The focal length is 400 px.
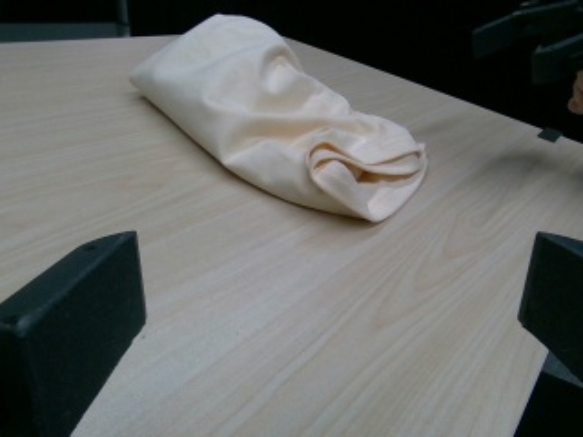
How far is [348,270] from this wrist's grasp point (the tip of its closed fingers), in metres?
0.117

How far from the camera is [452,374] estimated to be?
178mm

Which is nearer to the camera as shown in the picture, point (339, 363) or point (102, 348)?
point (102, 348)

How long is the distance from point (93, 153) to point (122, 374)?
190 mm

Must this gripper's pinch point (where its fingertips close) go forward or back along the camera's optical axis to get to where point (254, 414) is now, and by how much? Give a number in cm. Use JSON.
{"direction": "forward", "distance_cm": 3.8}

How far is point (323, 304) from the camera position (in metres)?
0.202

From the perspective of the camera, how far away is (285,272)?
21.8cm

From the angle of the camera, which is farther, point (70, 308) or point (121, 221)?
point (121, 221)

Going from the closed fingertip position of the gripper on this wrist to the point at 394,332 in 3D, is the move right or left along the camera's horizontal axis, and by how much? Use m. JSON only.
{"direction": "right", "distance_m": 0.039}

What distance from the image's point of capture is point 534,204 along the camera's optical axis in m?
0.324

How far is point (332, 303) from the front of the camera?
0.670 ft

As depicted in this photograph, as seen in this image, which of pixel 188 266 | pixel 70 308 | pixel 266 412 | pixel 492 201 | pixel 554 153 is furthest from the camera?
pixel 554 153

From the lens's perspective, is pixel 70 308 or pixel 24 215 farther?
pixel 24 215

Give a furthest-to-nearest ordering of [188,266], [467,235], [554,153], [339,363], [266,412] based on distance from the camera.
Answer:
[554,153], [467,235], [188,266], [339,363], [266,412]

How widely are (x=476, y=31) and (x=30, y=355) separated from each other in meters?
0.390

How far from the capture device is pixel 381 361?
17.9 centimetres

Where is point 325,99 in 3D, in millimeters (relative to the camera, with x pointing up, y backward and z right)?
(113, -374, 32)

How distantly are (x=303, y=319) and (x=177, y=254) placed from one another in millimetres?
79

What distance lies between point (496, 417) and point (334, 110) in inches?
10.98

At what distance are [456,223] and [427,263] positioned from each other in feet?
0.195

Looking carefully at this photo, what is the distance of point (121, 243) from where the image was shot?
77 mm

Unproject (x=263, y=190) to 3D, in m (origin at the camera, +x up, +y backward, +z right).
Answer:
(0.020, -0.282, -0.020)

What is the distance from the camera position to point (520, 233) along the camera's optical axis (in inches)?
11.09

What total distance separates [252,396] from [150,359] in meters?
0.045

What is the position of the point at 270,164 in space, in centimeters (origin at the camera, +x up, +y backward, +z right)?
(3.7, -27.4, -1.4)

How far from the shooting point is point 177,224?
238 millimetres

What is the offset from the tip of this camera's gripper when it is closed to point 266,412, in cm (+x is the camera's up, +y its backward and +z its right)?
(-6.8, -3.9, -2.1)
